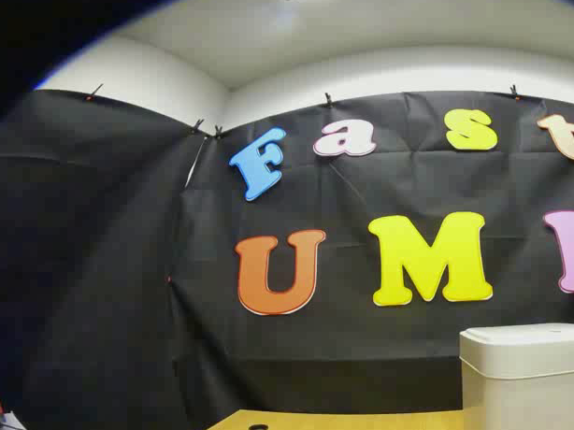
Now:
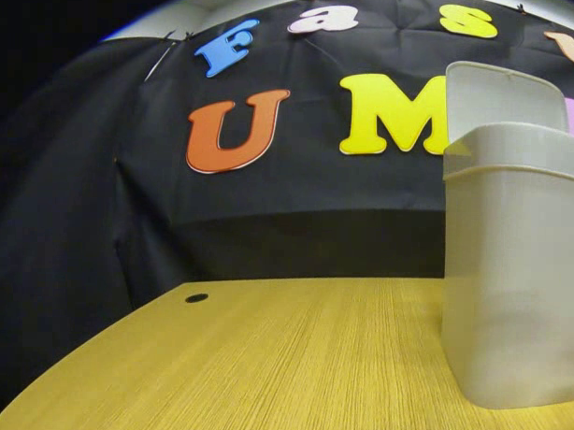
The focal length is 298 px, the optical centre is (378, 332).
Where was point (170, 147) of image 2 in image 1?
[221, 276]
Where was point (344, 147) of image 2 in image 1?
[377, 298]
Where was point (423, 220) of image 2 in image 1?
[446, 362]
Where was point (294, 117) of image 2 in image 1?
[332, 264]
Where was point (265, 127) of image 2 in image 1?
[308, 273]
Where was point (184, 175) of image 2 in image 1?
[238, 311]
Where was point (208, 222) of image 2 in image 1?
[261, 359]
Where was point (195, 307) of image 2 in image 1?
out of view
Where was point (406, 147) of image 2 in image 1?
[428, 296]
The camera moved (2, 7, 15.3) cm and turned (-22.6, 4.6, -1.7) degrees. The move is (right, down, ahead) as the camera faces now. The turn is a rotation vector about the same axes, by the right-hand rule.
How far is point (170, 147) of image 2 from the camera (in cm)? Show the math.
Same point in image 1: (221, 276)
Lens distortion: too large to triangulate
Depth by eye: about 49.7 cm
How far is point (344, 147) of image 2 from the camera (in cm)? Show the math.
Same point in image 1: (377, 298)
Lens distortion: too large to triangulate
Depth by eye: about 56.5 cm
